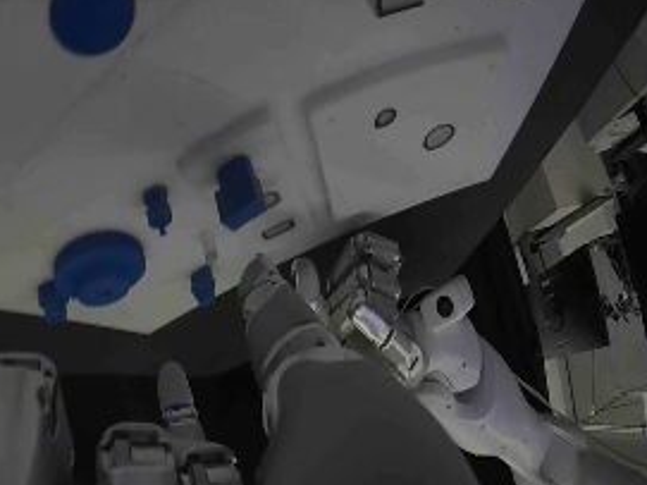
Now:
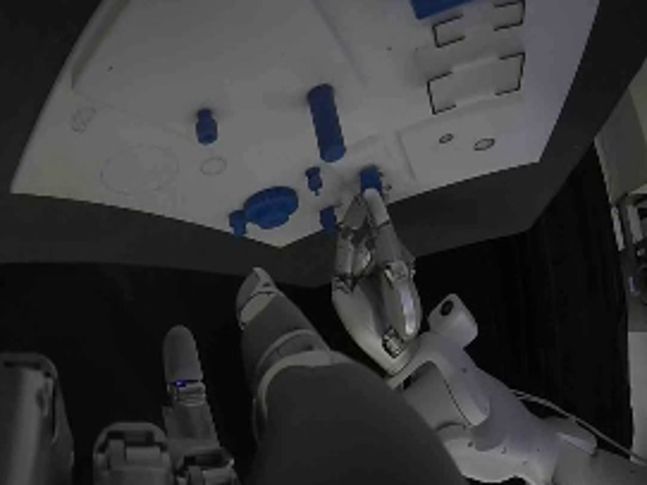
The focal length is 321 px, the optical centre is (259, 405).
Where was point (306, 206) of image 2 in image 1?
[162, 267]
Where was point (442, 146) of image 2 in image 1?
[379, 133]
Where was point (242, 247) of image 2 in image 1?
[89, 339]
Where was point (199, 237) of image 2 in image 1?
[15, 330]
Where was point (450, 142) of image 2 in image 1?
[391, 124]
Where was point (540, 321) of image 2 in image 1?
hidden
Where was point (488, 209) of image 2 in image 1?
[415, 255]
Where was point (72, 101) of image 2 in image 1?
out of view
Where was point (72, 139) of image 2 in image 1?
out of view
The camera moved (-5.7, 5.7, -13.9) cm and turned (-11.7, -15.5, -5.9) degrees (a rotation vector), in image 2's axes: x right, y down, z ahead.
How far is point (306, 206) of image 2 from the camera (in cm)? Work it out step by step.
In image 1: (162, 267)
Lens distortion: too large to triangulate
Depth ≈ 36.0 cm
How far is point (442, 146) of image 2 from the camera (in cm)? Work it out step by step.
In image 1: (379, 133)
Lens distortion: too large to triangulate
Depth ≈ 24.0 cm
